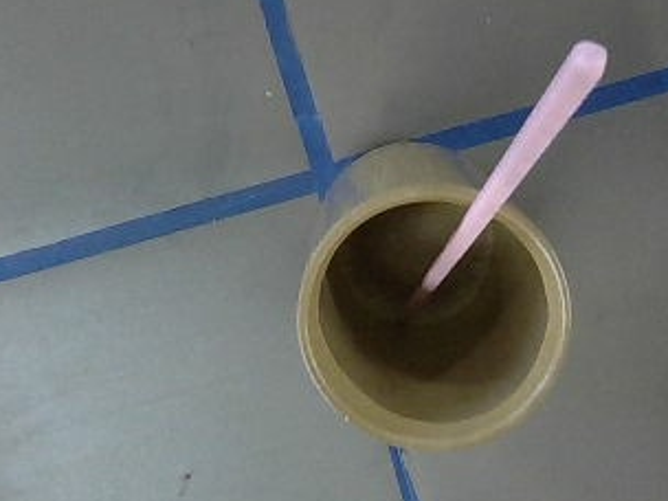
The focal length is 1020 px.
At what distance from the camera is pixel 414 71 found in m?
0.42

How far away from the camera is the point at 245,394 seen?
446 mm

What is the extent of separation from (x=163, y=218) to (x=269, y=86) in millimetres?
71

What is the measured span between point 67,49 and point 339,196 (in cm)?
13.7

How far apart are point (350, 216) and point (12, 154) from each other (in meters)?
0.19

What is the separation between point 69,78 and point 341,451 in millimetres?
196

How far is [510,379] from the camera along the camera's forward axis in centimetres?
32.4

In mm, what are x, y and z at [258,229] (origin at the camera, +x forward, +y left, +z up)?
(432, 32, 9)

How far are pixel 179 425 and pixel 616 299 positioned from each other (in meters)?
0.20

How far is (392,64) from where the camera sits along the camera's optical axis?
41.7cm

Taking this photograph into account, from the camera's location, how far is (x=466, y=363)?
369 mm

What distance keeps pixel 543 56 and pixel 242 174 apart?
0.439 feet

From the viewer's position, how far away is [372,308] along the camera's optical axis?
0.42m

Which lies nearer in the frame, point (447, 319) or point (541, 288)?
point (541, 288)

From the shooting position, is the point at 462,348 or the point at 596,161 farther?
the point at 596,161

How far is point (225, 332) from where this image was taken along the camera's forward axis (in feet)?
1.45

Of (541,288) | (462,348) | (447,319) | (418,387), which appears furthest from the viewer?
(447,319)

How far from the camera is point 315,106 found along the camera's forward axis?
42.1cm

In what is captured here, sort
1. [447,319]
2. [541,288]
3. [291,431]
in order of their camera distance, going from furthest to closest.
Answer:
[291,431]
[447,319]
[541,288]

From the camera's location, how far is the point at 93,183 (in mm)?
430

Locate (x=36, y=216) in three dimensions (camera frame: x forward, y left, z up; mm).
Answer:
(434, 125, 14)

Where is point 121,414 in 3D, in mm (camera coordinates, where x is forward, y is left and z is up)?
(450, 91, -71)
